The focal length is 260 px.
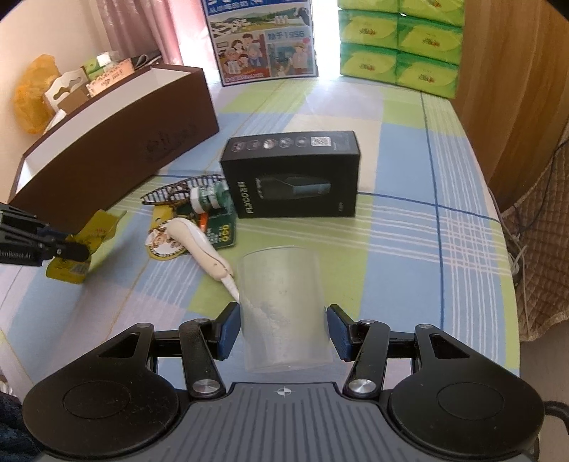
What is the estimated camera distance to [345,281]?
230 mm

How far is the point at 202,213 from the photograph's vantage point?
11.77 inches

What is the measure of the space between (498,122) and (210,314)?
32.24 inches

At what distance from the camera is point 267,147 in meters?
0.231

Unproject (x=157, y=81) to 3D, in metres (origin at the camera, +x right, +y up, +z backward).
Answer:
(-0.280, 0.363, -0.454)

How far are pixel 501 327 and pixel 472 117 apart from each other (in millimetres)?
622

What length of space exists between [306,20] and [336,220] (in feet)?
1.473

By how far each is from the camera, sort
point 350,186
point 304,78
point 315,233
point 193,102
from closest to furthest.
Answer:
point 350,186 → point 315,233 → point 193,102 → point 304,78

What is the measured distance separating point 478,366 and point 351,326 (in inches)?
2.08

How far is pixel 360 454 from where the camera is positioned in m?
0.036

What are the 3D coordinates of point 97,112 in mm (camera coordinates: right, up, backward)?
(-389, 278, -398)

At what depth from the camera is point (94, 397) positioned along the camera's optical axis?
4.3 centimetres

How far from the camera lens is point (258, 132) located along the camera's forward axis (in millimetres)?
385

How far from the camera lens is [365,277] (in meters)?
0.230

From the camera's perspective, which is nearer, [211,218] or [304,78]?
[211,218]

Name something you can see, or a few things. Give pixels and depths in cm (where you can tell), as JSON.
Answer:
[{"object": "yellow bag", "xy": [33, 93]}, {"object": "picture poster", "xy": [261, 39], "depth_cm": 43.4}, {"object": "checked tabletop", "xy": [409, 170], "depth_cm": 30.3}]

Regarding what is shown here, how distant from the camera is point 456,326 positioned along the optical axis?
19.0 cm

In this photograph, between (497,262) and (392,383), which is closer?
(392,383)
